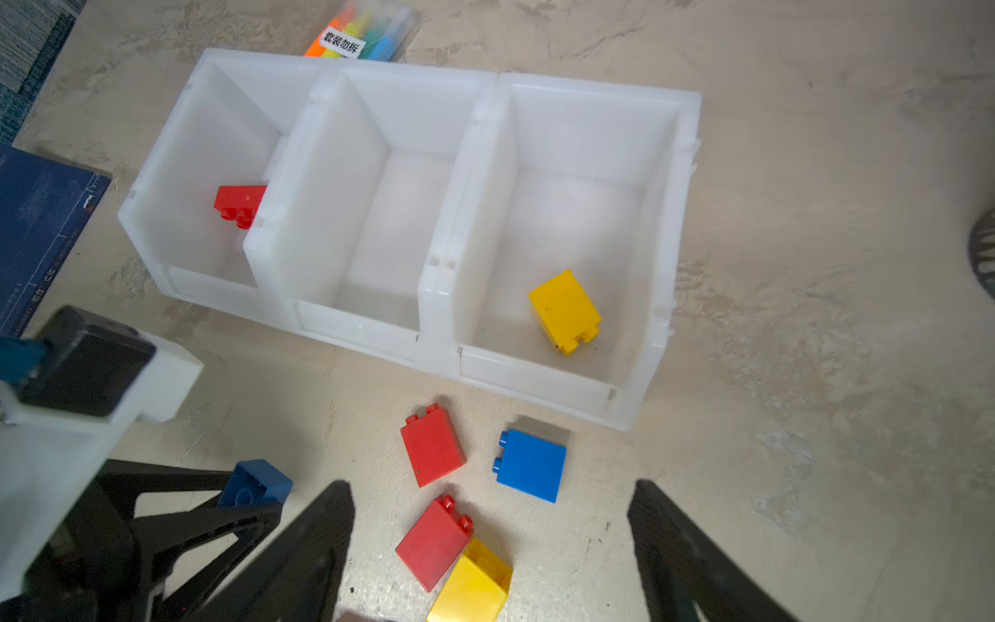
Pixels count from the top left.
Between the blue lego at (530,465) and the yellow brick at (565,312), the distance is 0.093 metres.
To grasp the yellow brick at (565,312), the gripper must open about 0.034 metres.
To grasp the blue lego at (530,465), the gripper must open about 0.038 metres.
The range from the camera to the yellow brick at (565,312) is 0.223 metres.
